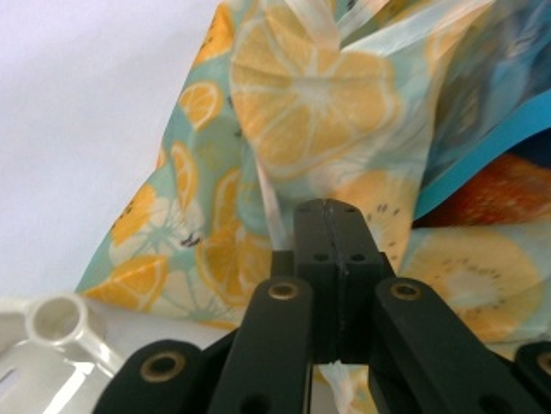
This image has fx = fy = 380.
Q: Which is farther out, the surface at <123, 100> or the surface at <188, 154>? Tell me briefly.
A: That would be the surface at <123, 100>.
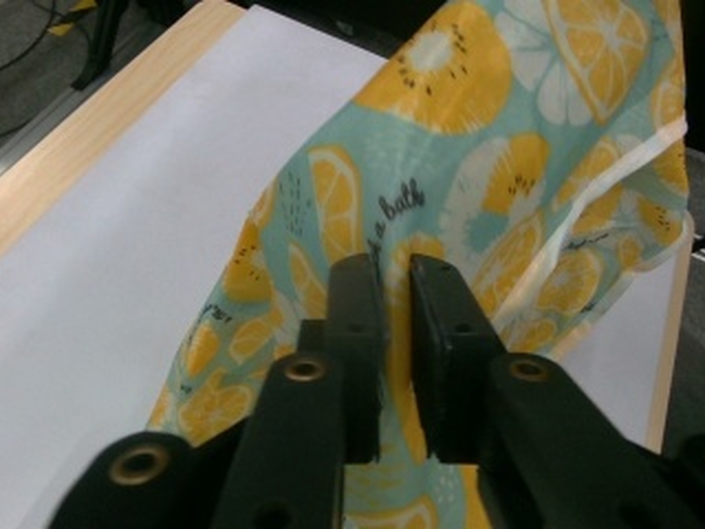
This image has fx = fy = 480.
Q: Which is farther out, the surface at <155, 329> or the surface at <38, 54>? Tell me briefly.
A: That would be the surface at <38, 54>.
